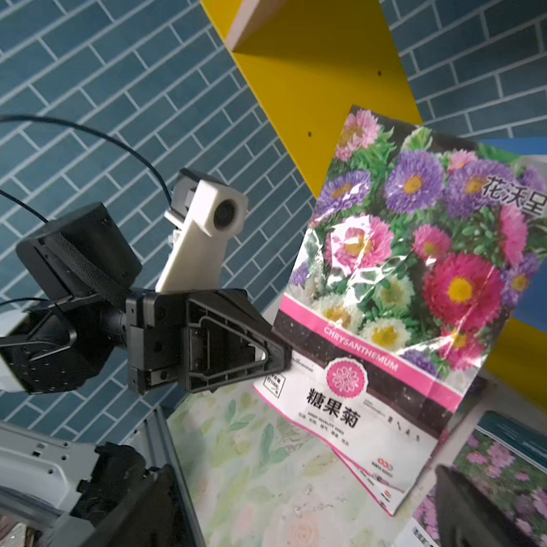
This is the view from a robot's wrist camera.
* **gripper-frame in-plane end effector move to the aster seed packet near (440, 217):** 3 in to the right, then 2 in up.
* **distance camera to the aster seed packet near (440, 217):** 6 in.
